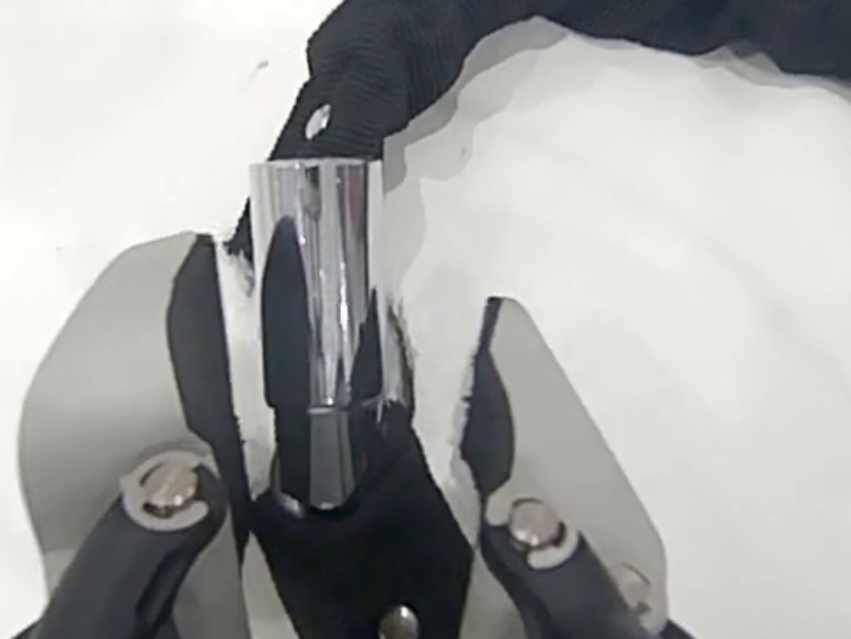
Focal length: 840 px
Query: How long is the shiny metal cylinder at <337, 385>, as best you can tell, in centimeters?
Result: Estimated 4.9 cm.
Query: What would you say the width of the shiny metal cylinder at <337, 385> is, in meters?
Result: About 0.019 m.
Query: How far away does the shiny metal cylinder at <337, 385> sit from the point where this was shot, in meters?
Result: About 0.118 m from the camera.
